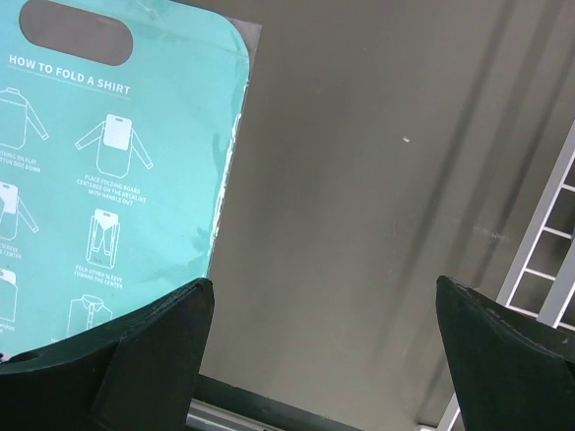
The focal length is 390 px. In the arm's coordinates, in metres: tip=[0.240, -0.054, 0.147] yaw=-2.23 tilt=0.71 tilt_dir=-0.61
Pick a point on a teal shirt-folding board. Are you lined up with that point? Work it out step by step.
Teal shirt-folding board: at (116, 153)
Spot straight below the gripper: (333, 233)
Offset right in the picture ≈ -0.159 m
Offset up in the picture ≈ 0.060 m
Picture right, in the arm's axes = (cos(yaw), sin(yaw)) = (cos(-2.23), sin(-2.23)) = (-0.612, -0.790)
Picture up, in the arm's axes = (-sin(yaw), cos(yaw)) = (0.790, -0.612)
Move = offset right * picture right + offset up * picture up = -0.159 * (-0.612, -0.790) + 0.060 * (0.790, -0.612) = (0.145, 0.089) m
Goal = tip + move = (0.240, -0.054) + (0.145, 0.089) = (0.385, 0.035) m
Distance to move = sqrt(0.145^2 + 0.089^2) = 0.170 m
Lined up (within 0.02 m)? 0.170 >= 0.02, so no
